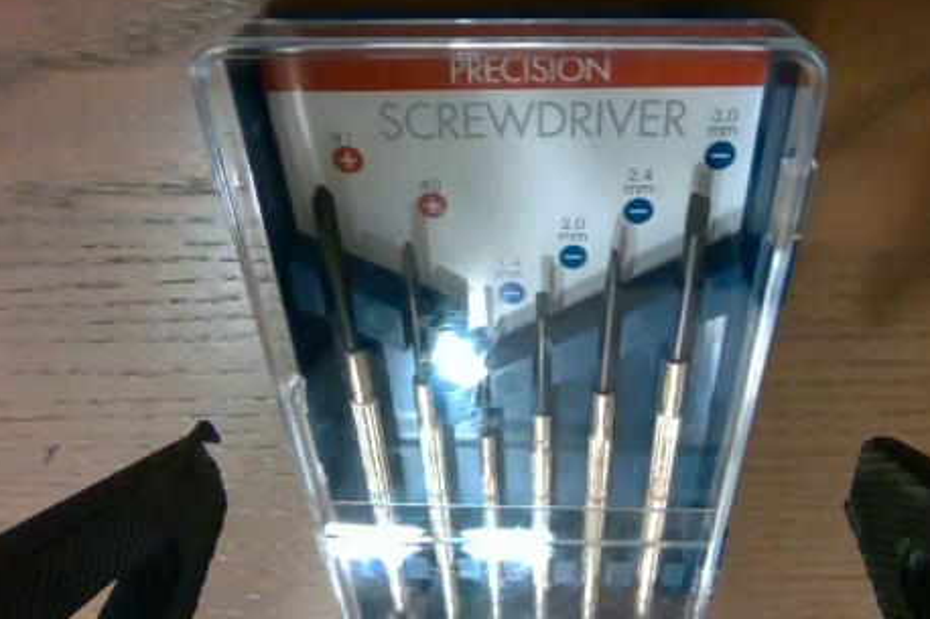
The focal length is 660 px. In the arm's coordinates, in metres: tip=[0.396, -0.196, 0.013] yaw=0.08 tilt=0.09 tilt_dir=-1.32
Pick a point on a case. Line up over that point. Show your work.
Case: pixel (510, 183)
Spot straight below the gripper: (528, 409)
Gap right in the image ≈ -0.003 m
Gap up in the image ≈ 0.040 m
Image right, in the arm's axes = (cos(yaw), sin(yaw)) = (cos(0.08), sin(0.08)) = (0.997, 0.080)
Image up, in the arm's axes = (-sin(yaw), cos(yaw)) = (-0.080, 0.997)
Move = gap right × image right + gap up × image up = -0.003 × (0.997, 0.080) + 0.040 × (-0.080, 0.997) = (-0.006, 0.040) m
Goal = tip + move = (0.396, -0.196) + (-0.006, 0.040) = (0.390, -0.156) m
Length of the move = √((-0.006)² + 0.040²) = 0.040 m
Lined up already (within 0.02 m)? 0.040 ≥ 0.02, so no
